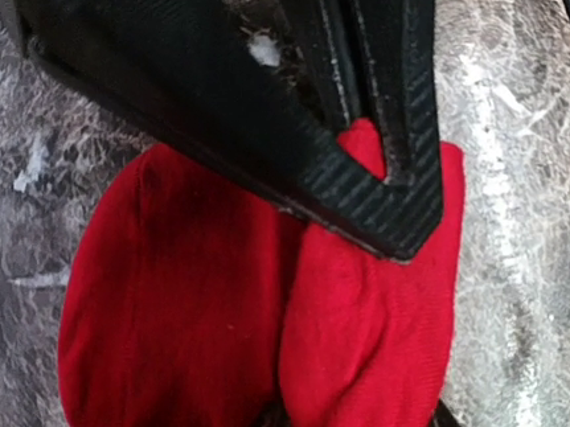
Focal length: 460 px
<question>What's the left-right separation from the fingertips to the sock @ (x=368, y=320)?</question>
<answer>Right: 2 millimeters.</answer>
<question>Find the distance between the sock @ (x=368, y=320) and the camera.</question>
<answer>77 millimeters.</answer>
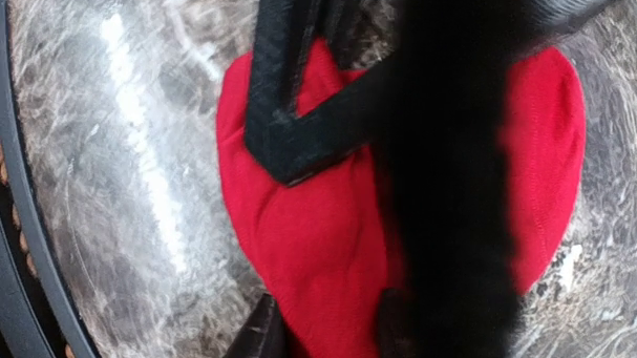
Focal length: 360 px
<question>Find the distance between the red fabric @ (x=318, y=239) and the camera.</question>
<answer>73 millimeters.</answer>
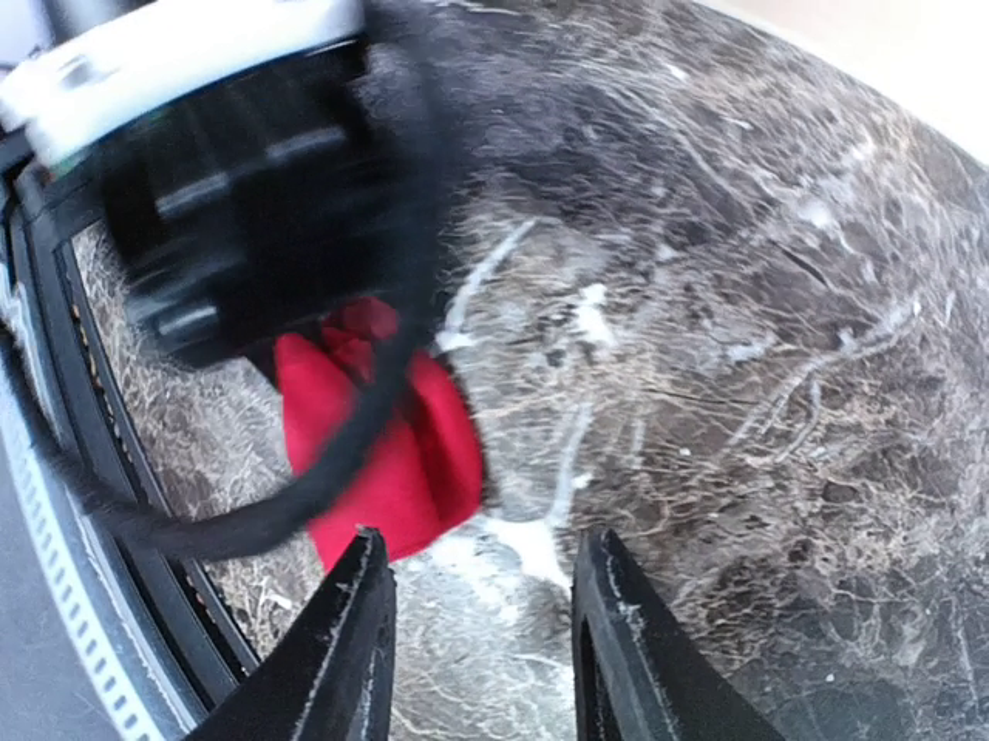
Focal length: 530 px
<question>Find the distance between the red fabric @ (x=418, y=490) and the camera.</question>
<answer>139 millimeters.</answer>
